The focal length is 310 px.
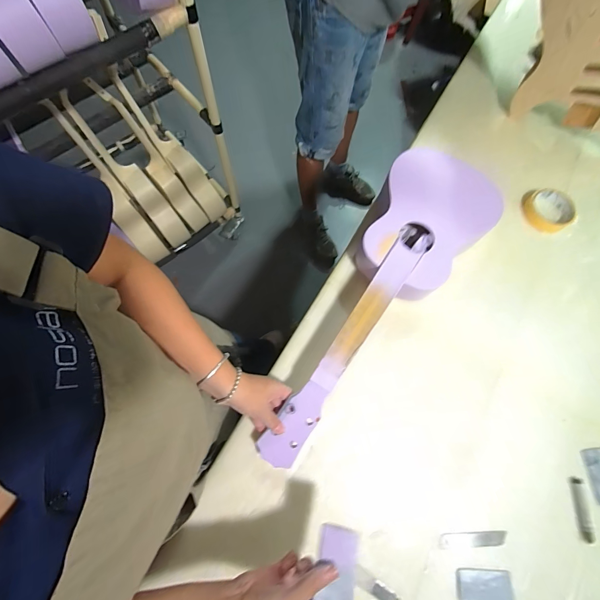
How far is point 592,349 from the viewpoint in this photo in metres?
0.539

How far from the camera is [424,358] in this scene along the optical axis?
0.543m

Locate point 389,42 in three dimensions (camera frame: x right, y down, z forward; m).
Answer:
(0.528, -1.513, 1.852)

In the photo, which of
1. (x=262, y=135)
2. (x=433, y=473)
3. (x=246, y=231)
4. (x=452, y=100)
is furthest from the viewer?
(x=262, y=135)

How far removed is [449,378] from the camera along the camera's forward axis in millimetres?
533

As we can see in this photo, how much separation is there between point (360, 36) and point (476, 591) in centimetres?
113.7

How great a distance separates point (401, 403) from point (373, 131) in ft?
5.236

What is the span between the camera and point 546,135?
697 millimetres

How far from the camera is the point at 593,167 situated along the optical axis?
2.225 ft

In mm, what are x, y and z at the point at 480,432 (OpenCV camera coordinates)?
(295, 216, 513)

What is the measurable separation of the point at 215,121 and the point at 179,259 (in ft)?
2.131

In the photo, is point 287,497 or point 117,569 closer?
point 117,569

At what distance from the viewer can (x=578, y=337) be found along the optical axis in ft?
1.783

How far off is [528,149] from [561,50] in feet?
0.581

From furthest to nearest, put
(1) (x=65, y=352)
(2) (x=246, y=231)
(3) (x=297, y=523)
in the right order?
(2) (x=246, y=231) > (3) (x=297, y=523) > (1) (x=65, y=352)

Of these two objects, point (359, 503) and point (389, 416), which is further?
point (389, 416)

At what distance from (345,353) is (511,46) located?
0.928m

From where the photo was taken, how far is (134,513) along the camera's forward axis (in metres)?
0.199

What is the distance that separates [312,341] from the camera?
0.540 m

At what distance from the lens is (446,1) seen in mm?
1762

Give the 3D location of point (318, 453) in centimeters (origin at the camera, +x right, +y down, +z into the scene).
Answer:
(2.9, 24.2, 49.6)

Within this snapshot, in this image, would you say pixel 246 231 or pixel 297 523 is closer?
pixel 297 523

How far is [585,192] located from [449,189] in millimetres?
379
